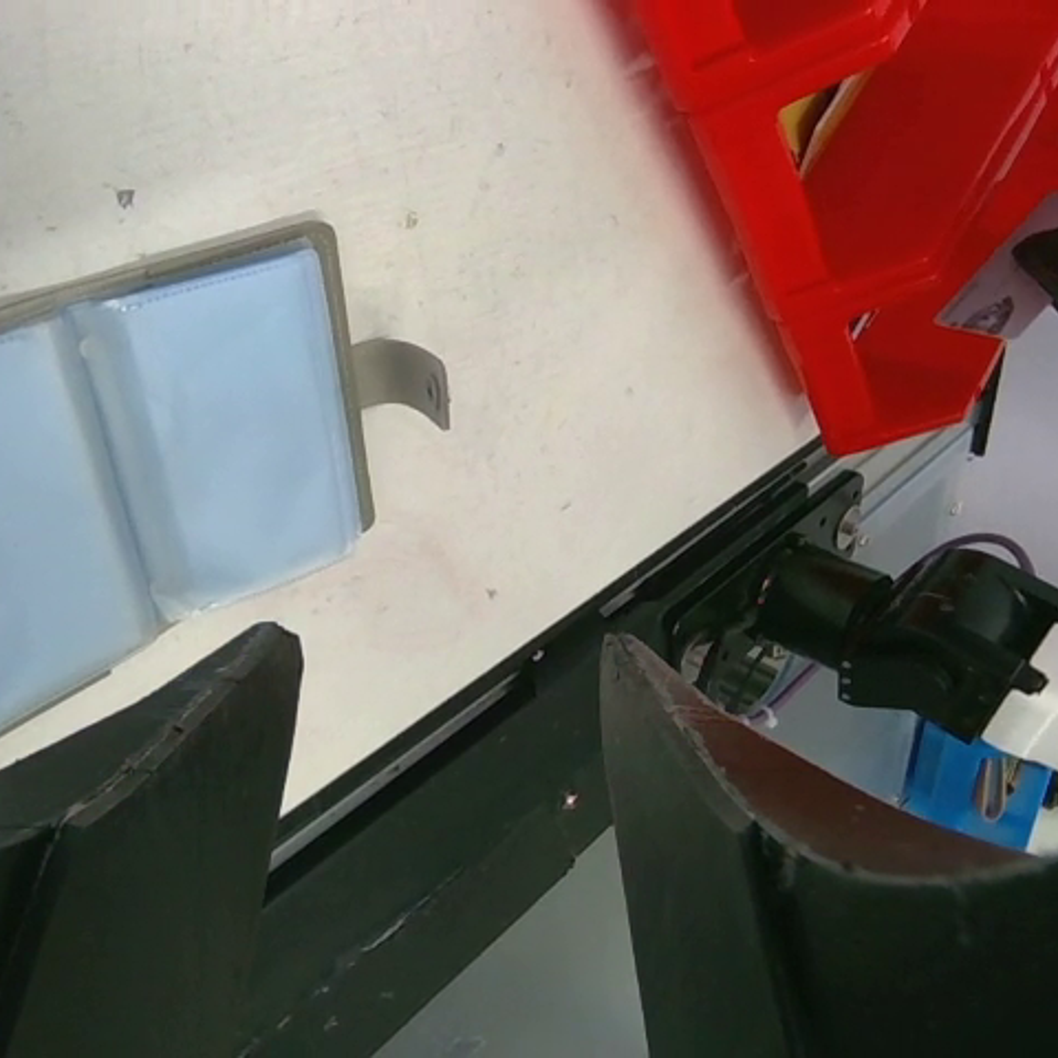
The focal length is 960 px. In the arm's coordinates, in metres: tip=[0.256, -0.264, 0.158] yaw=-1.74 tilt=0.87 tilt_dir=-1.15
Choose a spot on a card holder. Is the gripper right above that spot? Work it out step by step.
Card holder: at (31, 479)
Going straight down, the gripper lands at: (72, 434)
Offset right in the image ≈ -0.012 m
Offset up in the image ≈ -0.009 m
Image right, in the arm's axes = (cos(yaw), sin(yaw)) = (cos(-1.74), sin(-1.74)) = (-0.168, -0.986)
Image up, in the arm's axes = (-sin(yaw), cos(yaw)) = (0.986, -0.168)
Move = offset right × image right + offset up × image up = -0.012 × (-0.168, -0.986) + (-0.009) × (0.986, -0.168) = (-0.007, 0.013) m
New position = tip + move = (0.256, -0.264) + (-0.007, 0.013) = (0.249, -0.251) m
Distance to move = √((-0.007)² + 0.013²) = 0.015 m
Lined up (within 0.02 m)? 0.015 < 0.02, so yes
